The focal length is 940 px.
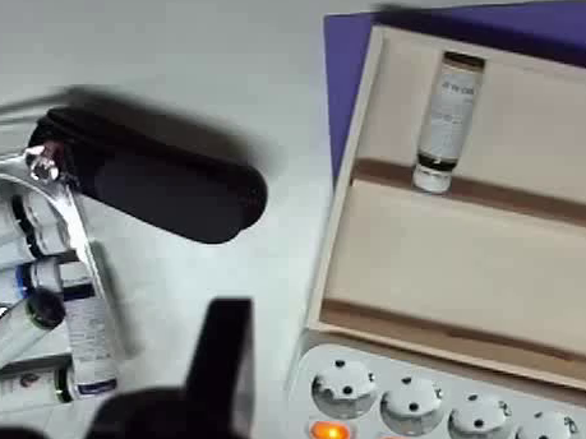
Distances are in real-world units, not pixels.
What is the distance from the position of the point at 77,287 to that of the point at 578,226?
295 millimetres

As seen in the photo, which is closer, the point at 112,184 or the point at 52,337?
the point at 112,184

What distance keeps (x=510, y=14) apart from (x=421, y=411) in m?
0.239

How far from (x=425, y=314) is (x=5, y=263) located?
0.250 metres

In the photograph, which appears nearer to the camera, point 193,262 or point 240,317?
point 240,317

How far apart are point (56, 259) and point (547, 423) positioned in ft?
1.015

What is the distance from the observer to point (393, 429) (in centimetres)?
55.4

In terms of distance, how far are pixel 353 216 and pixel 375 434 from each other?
0.131 metres

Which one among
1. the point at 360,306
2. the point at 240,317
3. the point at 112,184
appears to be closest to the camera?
the point at 240,317

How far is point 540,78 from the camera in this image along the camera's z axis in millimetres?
527

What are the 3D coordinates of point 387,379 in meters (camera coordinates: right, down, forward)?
(0.056, 0.094, 0.546)

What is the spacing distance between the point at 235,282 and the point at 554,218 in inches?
7.67

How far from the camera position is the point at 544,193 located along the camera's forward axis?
21.40 inches

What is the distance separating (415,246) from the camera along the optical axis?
1.825 ft

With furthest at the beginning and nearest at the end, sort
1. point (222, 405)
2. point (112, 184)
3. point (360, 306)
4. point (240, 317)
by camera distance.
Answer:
point (360, 306)
point (112, 184)
point (240, 317)
point (222, 405)

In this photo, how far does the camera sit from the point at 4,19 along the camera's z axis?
53.5 centimetres

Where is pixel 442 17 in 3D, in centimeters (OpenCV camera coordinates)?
(8.4, -11.4, 52.6)

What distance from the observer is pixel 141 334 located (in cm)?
58.6

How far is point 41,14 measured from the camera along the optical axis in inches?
21.00

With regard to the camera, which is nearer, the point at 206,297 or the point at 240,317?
the point at 240,317

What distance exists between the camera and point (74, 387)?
557 mm

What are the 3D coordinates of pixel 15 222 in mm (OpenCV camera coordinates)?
(-157, 2, 542)

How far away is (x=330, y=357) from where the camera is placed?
1.783 ft
